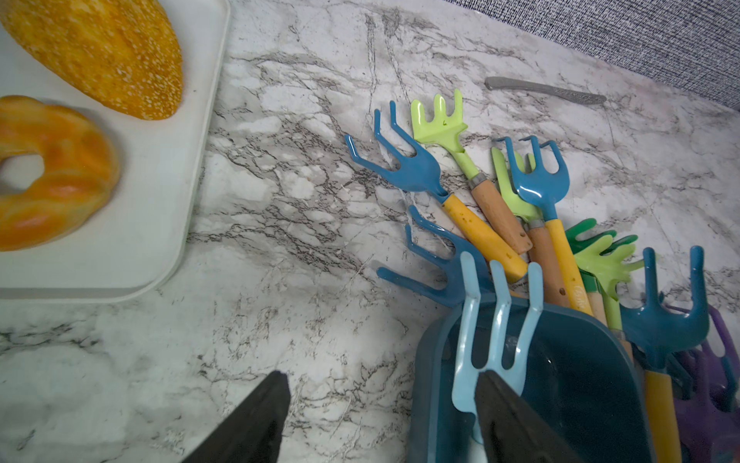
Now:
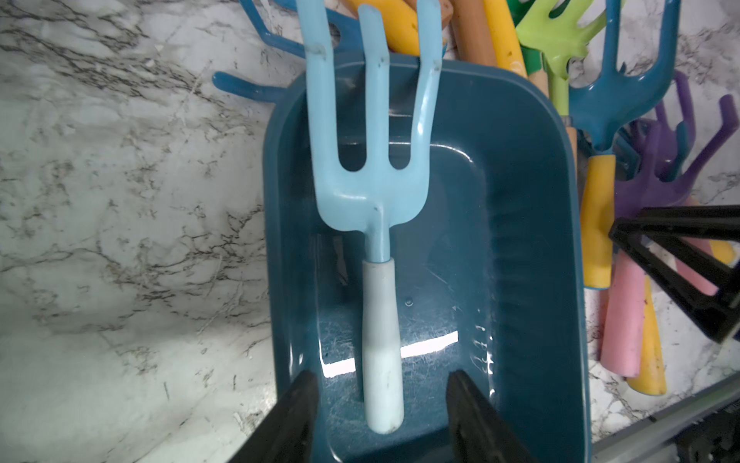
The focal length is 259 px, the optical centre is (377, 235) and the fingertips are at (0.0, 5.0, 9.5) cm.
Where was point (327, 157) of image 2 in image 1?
[464, 358]
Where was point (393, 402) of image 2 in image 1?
out of view
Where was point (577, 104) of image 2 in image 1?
[629, 321]
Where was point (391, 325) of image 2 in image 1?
out of view
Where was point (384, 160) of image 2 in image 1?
[498, 363]
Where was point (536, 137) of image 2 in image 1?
[607, 361]
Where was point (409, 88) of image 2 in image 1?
[516, 313]
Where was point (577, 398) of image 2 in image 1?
out of view
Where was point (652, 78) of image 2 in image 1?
[692, 321]
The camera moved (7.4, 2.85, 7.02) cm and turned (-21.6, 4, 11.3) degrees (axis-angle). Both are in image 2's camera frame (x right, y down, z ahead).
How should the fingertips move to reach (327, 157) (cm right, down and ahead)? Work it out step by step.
Match in image 1: (464, 358)
Lens distortion: small
Without the rotation = (464, 358) rotated by (21.6, -4, -11.3) degrees = (449, 236)
Parallax in x = 449 - 327 = 122 px
Pixels from centre = 449 - 377 = 72 px
Depth = (focal length * move right - pixels from centre * move ahead) / parallax = (259 * 7.4 - 72 * 7.02) / 122 = (1916.6 - 505.44) / 122 = 1411.16 / 122 = 11.6 cm
Right of the camera ≈ -2.3 cm
Down from the camera ≈ -3.3 cm
From the fingertips = (right, down, depth) - fingertips = (-2.3, -3.3, 11.6) - (0.0, 5.0, 9.5) = (-2.3, -8.3, 2.1) cm
Between the fingers? no
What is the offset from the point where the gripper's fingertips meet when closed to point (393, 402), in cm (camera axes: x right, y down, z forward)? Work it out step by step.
Match in image 1: out of view, so can't triangulate
Depth ≈ 13.3 cm
Right of the camera ≈ 0.8 cm
Down from the camera ≈ 8.0 cm
From the fingertips = (right, down, depth) - fingertips = (0.8, 8.0, 13.3) - (0.0, 5.0, 9.5) = (0.8, 3.0, 3.8) cm
Between the fingers? no
